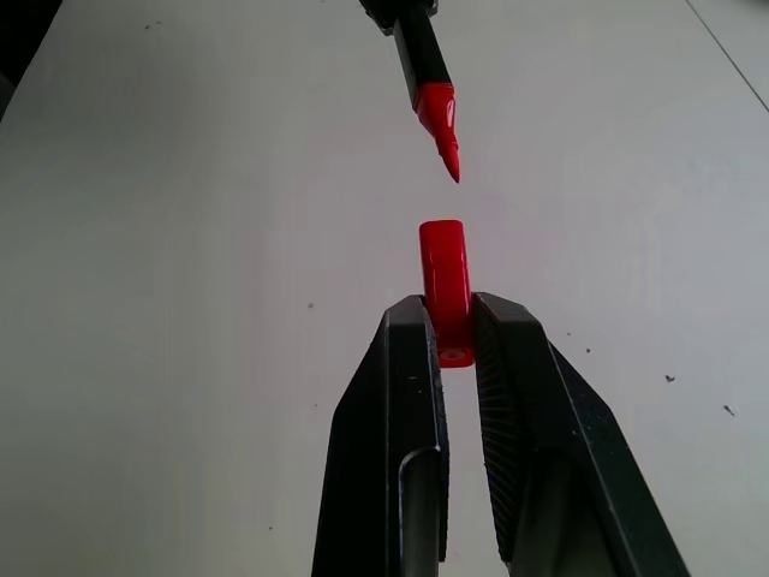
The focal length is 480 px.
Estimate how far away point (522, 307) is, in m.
0.087
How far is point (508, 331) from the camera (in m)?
0.075
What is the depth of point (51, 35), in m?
0.255
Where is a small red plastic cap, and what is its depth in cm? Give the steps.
Position in the image: (441, 237)
Endpoints: (440, 221), (456, 367)
Size in the image = sqrt((456 - 440)^2 + (367 - 221)^2) = 147 px
Real size ≈ 3.2 cm
Distance = focal length * real size / size in the image = 480 * 3.2 / 147 = 10.4 cm
